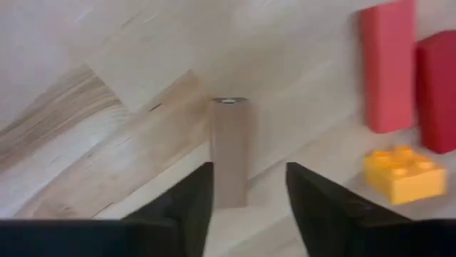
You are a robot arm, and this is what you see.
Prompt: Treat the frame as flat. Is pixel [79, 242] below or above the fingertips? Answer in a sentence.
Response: Pixel [79, 242] appears below the fingertips in the frame.

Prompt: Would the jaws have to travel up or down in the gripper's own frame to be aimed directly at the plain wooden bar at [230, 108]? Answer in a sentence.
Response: It's up in the gripper's frame.

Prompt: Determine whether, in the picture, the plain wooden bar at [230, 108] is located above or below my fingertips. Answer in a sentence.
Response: In the picture, the plain wooden bar at [230, 108] is above the fingertips.

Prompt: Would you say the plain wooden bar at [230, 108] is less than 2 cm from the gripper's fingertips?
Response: No

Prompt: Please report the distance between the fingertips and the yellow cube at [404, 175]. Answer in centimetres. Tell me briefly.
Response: roughly 10.2 cm

